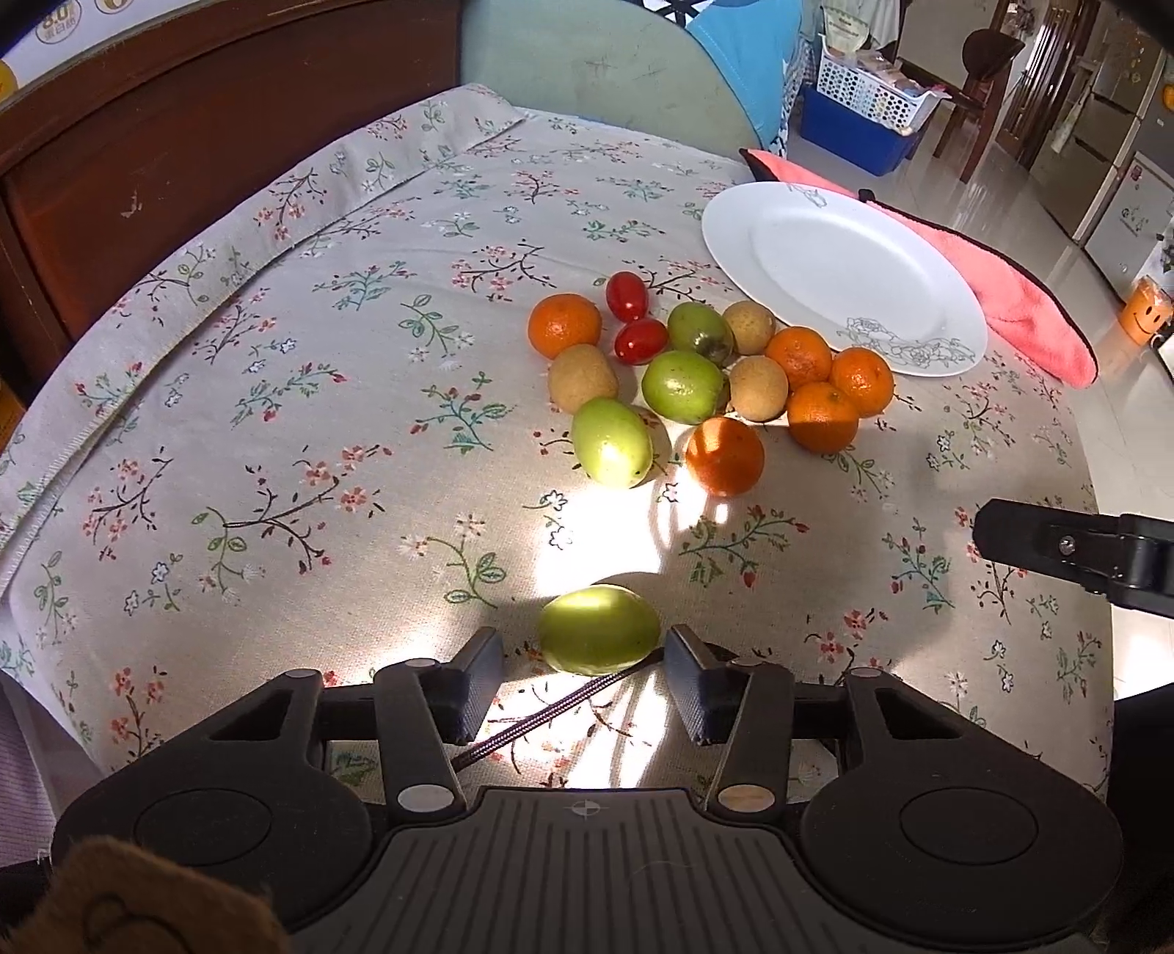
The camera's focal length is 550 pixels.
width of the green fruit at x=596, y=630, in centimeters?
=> Around 3.5 cm, I'd say.
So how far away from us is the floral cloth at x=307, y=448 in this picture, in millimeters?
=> I'd estimate 198 mm.
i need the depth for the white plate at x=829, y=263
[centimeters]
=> Estimated at 31.1 cm.
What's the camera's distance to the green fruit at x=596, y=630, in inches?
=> I'd say 5.9 in.
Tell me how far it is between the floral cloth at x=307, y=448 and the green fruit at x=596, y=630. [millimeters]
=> 137 mm or so.
